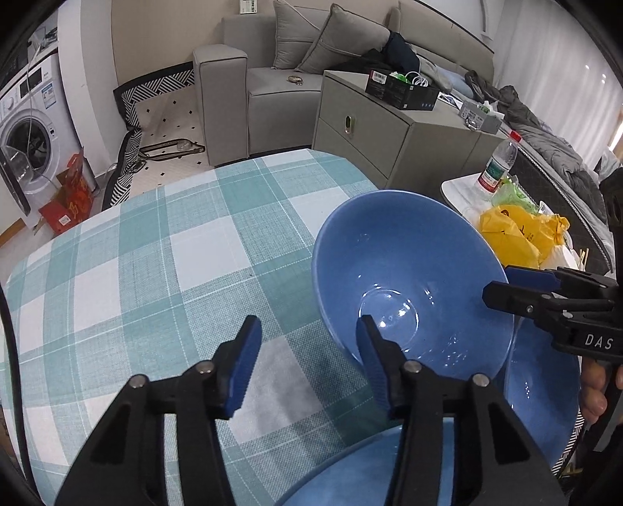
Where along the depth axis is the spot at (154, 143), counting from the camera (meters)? 1.103m
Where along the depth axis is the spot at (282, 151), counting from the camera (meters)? 1.080m
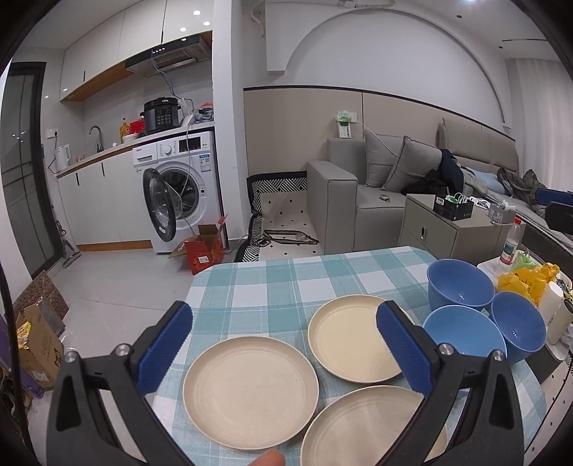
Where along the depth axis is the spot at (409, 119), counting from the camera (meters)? 1.645m
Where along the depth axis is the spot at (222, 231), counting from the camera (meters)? 1.495m
